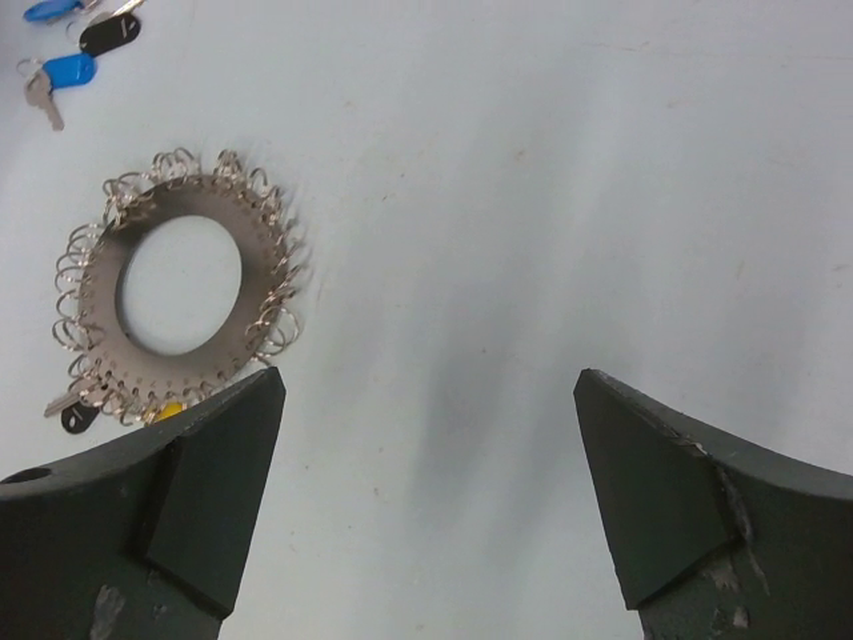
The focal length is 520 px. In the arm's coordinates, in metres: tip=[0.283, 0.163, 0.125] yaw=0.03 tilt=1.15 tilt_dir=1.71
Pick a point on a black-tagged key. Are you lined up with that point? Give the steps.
Black-tagged key: pixel (120, 30)
Spot straight below the gripper: (489, 411)
Offset right in the image ~ -0.244 m
Offset up in the image ~ 0.265 m
Image right, in the arm's axes = (cos(yaw), sin(yaw)) = (cos(0.03), sin(0.03)) = (1.000, 0.030)
Image up, in the arm's axes = (-sin(yaw), cos(yaw)) = (-0.030, 1.000)
Move = offset right * image right + offset up * image up = -0.244 * (1.000, 0.030) + 0.265 * (-0.030, 1.000) = (-0.252, 0.258) m
New position = tip + move = (0.283, 0.163) + (-0.252, 0.258) = (0.031, 0.421) m
Length of the move = sqrt((-0.252)**2 + 0.258**2) = 0.361 m
Lined up (within 0.02 m)? 0.361 >= 0.02, so no
